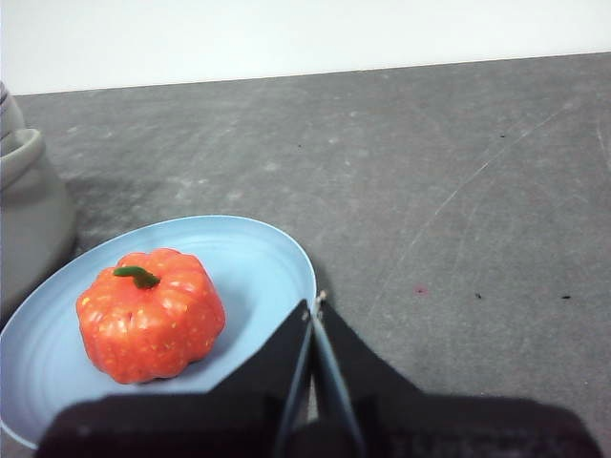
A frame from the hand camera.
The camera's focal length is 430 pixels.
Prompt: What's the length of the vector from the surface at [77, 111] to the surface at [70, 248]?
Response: It comes to 46.9cm.

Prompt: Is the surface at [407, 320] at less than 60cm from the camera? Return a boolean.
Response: True

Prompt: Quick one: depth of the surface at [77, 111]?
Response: It's about 71.8cm away.

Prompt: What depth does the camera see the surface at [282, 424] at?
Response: Maybe 7.5cm.

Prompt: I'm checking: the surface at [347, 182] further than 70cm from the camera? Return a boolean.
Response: False

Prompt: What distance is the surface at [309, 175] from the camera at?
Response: 44.4cm or so.

